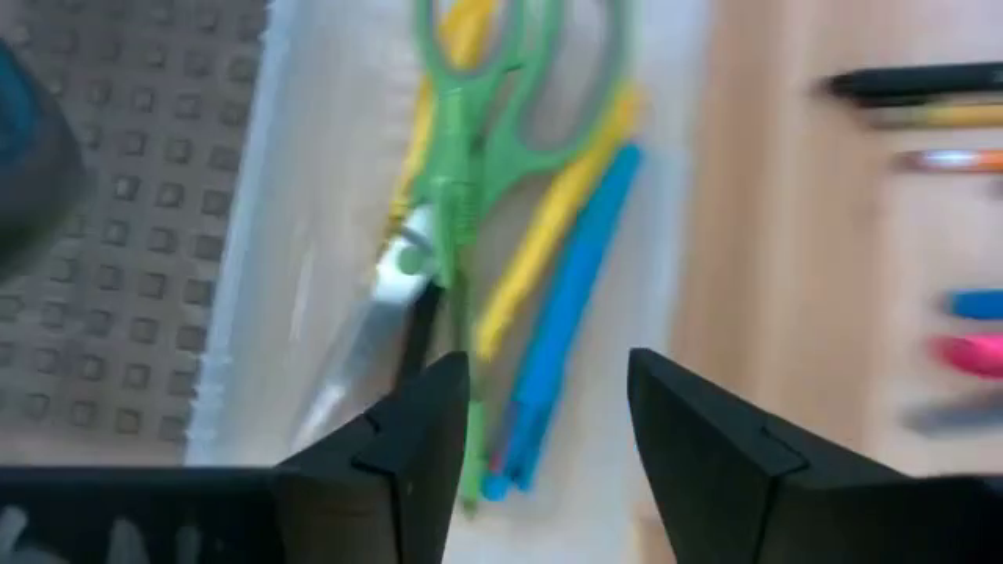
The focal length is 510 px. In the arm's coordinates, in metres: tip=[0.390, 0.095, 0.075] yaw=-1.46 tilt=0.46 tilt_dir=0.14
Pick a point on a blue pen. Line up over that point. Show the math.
Blue pen: at (568, 315)
Where the gripper would land: (537, 363)
Gap right in the image ≈ 0.011 m
Gap up in the image ≈ 0.016 m
Image right, in the arm's axes = (cos(yaw), sin(yaw)) = (cos(-1.46), sin(-1.46)) = (0.111, -0.994)
Image up, in the arm's axes = (-sin(yaw), cos(yaw)) = (0.994, 0.111)
Move = gap right * image right + gap up * image up = 0.011 * (0.111, -0.994) + 0.016 * (0.994, 0.111) = (0.017, -0.009) m
New position = tip + move = (0.390, 0.095) + (0.017, -0.009) = (0.407, 0.086) m
Distance to move = sqrt(0.017^2 + (-0.009)^2) = 0.019 m
Already lined up (within 0.02 m)? 0.019 < 0.02, so yes
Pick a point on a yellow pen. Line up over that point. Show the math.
Yellow pen: at (549, 221)
Where the gripper would land: (537, 363)
Gap right in the image ≈ 0.003 m
Gap up in the image ≈ 0.049 m
Image right, in the arm's axes = (cos(yaw), sin(yaw)) = (cos(-1.46), sin(-1.46)) = (0.111, -0.994)
Image up, in the arm's axes = (-sin(yaw), cos(yaw)) = (0.994, 0.111)
Move = gap right * image right + gap up * image up = 0.003 * (0.111, -0.994) + 0.049 * (0.994, 0.111) = (0.049, 0.002) m
New position = tip + move = (0.390, 0.095) + (0.049, 0.002) = (0.439, 0.097) m
Distance to move = sqrt(0.049^2 + 0.002^2) = 0.049 m
Already lined up (within 0.02 m)? 0.049 >= 0.02, so no
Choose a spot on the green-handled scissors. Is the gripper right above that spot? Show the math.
Green-handled scissors: at (472, 149)
Where the gripper would land: (537, 363)
Gap right in the image ≈ -0.022 m
Gap up in the image ≈ 0.071 m
Image right, in the arm's axes = (cos(yaw), sin(yaw)) = (cos(-1.46), sin(-1.46)) = (0.111, -0.994)
Image up, in the arm's axes = (-sin(yaw), cos(yaw)) = (0.994, 0.111)
Move = gap right * image right + gap up * image up = -0.022 * (0.111, -0.994) + 0.071 * (0.994, 0.111) = (0.068, 0.030) m
New position = tip + move = (0.390, 0.095) + (0.068, 0.030) = (0.458, 0.125) m
Distance to move = sqrt(0.068^2 + 0.030^2) = 0.074 m
Lined up (within 0.02 m)? 0.074 >= 0.02, so no
